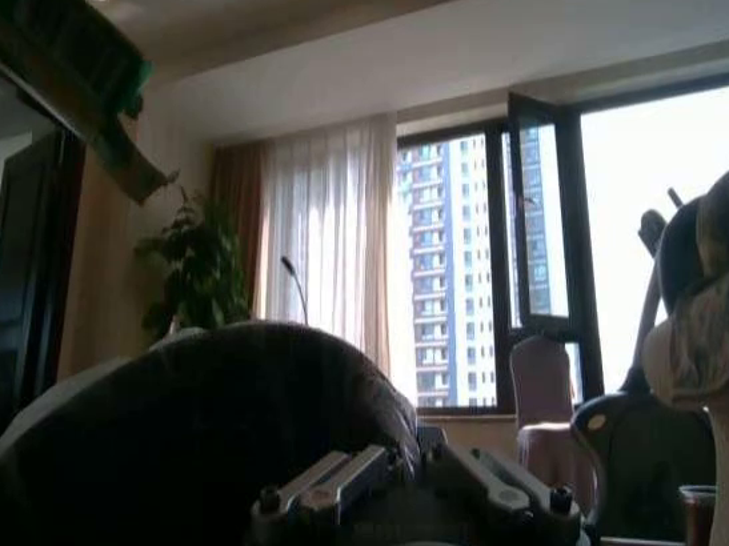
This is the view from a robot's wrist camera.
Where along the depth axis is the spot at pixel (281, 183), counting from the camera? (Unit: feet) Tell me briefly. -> 12.9 feet or so.
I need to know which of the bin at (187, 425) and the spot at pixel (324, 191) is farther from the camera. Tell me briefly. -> The farther one is the spot at pixel (324, 191).
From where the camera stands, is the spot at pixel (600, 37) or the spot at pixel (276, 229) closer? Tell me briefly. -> The closer one is the spot at pixel (600, 37).
